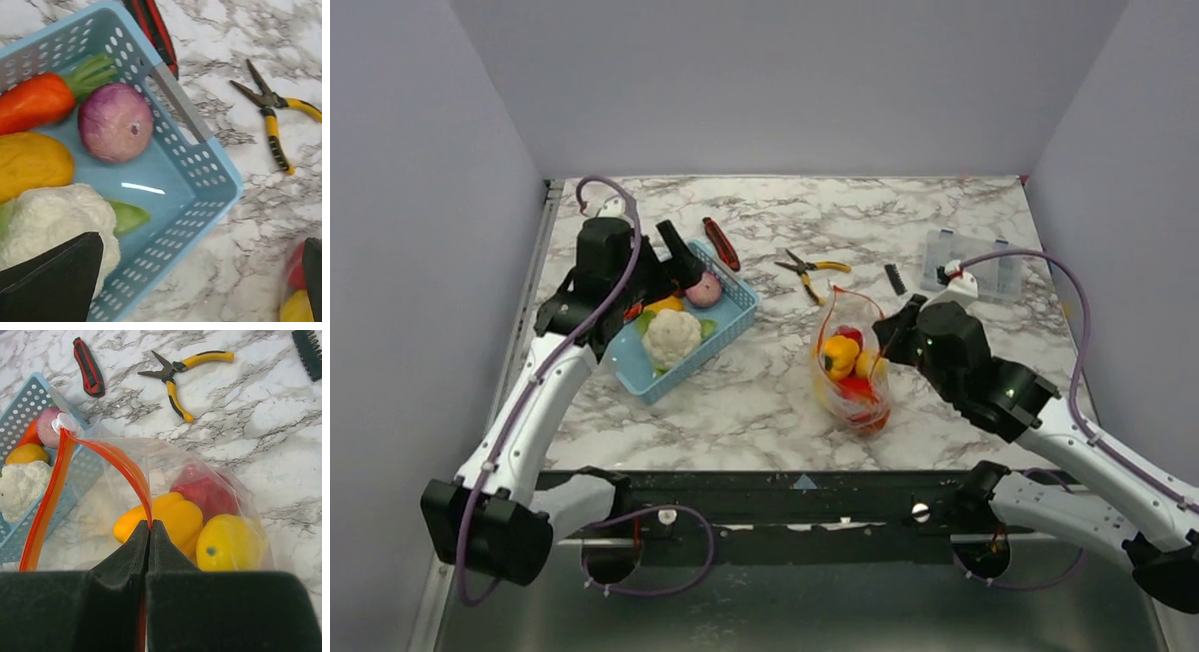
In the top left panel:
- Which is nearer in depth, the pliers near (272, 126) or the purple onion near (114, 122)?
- The purple onion
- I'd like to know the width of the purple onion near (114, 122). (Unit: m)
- Roughly 0.068 m
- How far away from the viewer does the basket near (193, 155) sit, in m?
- Roughly 0.352 m
